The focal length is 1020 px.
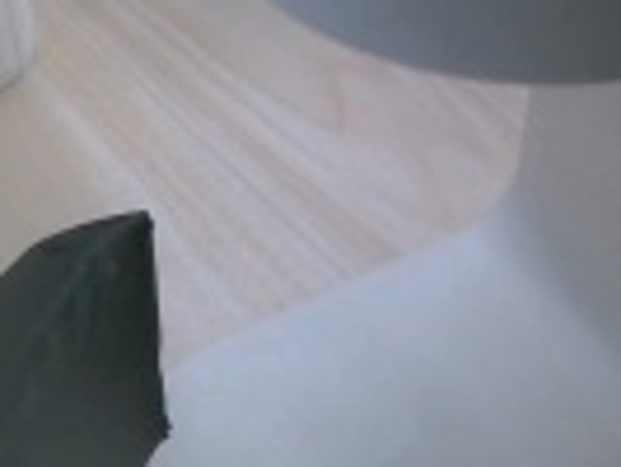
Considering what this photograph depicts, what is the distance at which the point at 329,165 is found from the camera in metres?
0.243

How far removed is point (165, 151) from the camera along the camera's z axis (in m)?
0.250

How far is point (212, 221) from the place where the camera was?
0.233 metres

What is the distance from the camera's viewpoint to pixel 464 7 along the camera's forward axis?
0.068m

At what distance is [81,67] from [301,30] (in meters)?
0.059

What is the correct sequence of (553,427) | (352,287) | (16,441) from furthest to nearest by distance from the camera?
(352,287)
(553,427)
(16,441)

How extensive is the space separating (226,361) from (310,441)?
0.079 feet

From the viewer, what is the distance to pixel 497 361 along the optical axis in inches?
7.40

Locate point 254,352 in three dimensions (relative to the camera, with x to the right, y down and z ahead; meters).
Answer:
(-0.010, 0.022, 0.195)

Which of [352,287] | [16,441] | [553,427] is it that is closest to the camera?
[16,441]

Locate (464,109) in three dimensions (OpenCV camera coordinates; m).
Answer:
(0.039, -0.031, 0.254)

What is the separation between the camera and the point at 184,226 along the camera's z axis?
0.233 meters

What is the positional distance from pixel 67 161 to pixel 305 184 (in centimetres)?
5.8

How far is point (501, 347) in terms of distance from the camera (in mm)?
190

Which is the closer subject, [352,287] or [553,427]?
[553,427]

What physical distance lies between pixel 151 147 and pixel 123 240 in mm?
161

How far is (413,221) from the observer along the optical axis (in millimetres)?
229

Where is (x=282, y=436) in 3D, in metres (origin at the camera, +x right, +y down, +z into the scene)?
(-0.005, 0.036, 0.182)

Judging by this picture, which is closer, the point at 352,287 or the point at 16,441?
the point at 16,441

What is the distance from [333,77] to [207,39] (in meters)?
0.038

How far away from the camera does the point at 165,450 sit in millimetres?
182
